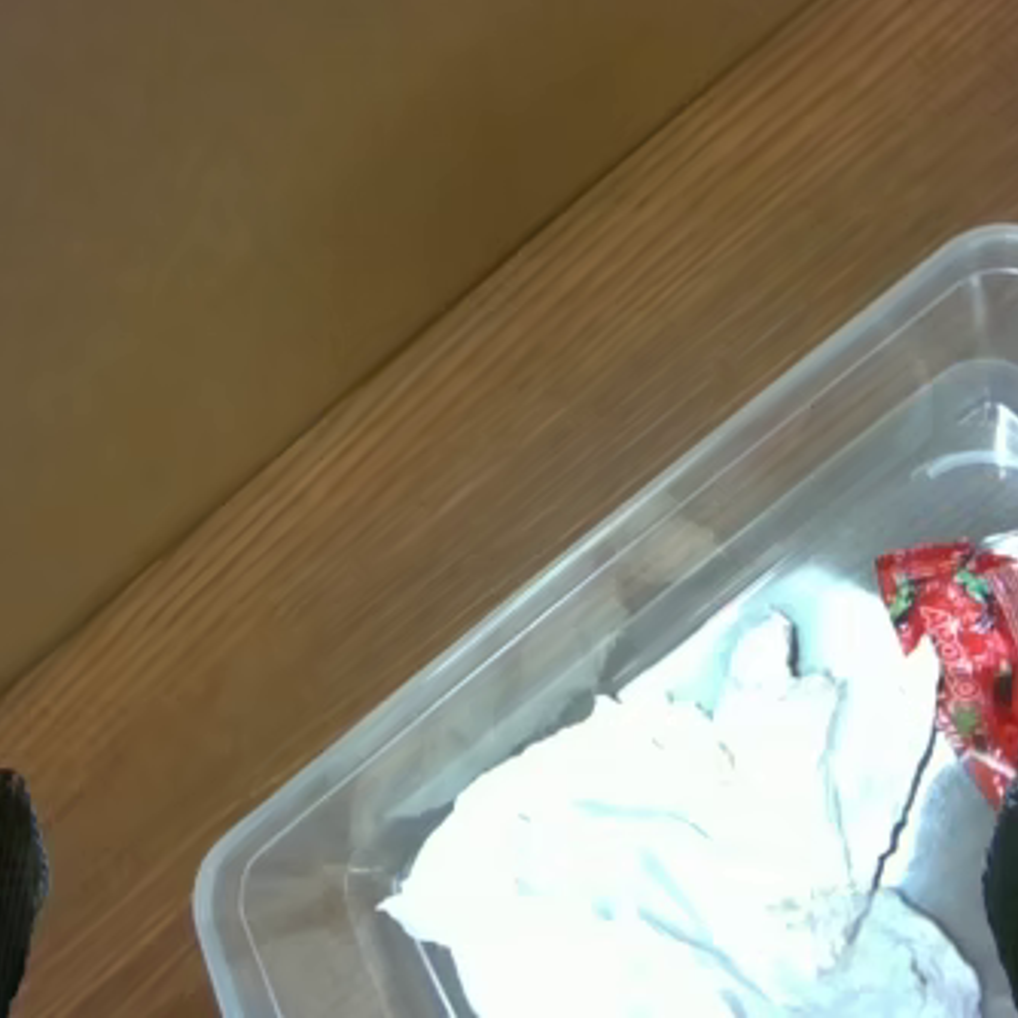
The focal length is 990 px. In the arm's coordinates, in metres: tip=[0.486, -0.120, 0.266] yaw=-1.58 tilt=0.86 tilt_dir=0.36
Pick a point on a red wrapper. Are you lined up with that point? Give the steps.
Red wrapper: at (995, 595)
Where the gripper would land if it went straight down: (820, 834)
Error right in the picture ≈ 0.060 m
Error up in the picture ≈ 0.071 m
Picture right, in the arm's axes = (cos(yaw), sin(yaw)) = (cos(-1.58), sin(-1.58)) = (-0.009, -1.000)
Picture up, in the arm's axes = (-sin(yaw), cos(yaw)) = (1.000, -0.009)
Move = error right × picture right + error up × picture up = 0.060 × (-0.009, -1.000) + 0.071 × (1.000, -0.009) = (0.070, -0.061) m
New position = tip + move = (0.486, -0.120) + (0.070, -0.061) = (0.556, -0.181) m
Length of the move = √(0.070² + (-0.061)²) = 0.093 m
Lined up (within 0.02 m)? 0.093 ≥ 0.02, so no
